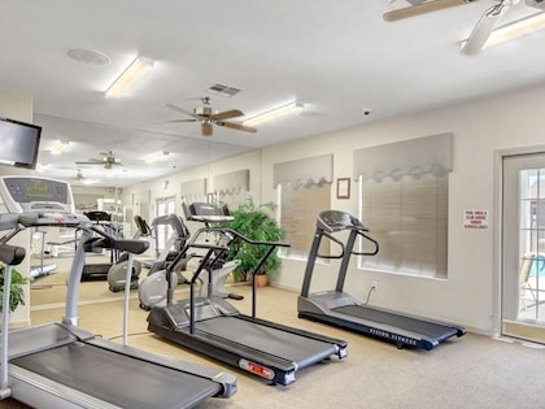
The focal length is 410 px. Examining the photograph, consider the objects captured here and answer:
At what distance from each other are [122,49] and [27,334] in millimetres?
2565

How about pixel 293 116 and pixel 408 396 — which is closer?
pixel 408 396

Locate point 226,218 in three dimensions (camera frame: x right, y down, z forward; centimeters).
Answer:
(-55, 19, 520)

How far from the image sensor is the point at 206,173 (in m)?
7.77

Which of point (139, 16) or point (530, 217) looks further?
point (530, 217)

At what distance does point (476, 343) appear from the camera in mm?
4140

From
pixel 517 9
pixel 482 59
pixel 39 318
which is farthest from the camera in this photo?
pixel 39 318

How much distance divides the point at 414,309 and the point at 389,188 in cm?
175

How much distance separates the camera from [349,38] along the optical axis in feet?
11.3

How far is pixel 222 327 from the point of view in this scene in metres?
4.28

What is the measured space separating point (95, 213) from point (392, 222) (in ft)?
13.7

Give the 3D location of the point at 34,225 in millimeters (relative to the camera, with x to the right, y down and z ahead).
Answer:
(-1567, 149, 2926)

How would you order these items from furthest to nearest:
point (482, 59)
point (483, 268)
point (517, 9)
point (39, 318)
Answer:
point (39, 318)
point (483, 268)
point (482, 59)
point (517, 9)

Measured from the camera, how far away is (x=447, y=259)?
4.96 metres

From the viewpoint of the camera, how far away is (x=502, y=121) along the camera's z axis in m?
4.47

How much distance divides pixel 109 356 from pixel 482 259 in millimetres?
3995

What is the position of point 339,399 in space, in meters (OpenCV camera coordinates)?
(0.50, 1.46, 2.92)

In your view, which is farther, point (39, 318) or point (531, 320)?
point (39, 318)

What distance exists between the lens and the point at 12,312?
4804 mm

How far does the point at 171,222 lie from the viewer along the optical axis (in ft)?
17.8

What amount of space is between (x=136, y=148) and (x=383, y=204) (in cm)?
409

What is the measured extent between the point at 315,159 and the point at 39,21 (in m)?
4.38

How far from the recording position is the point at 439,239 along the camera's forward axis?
200 inches
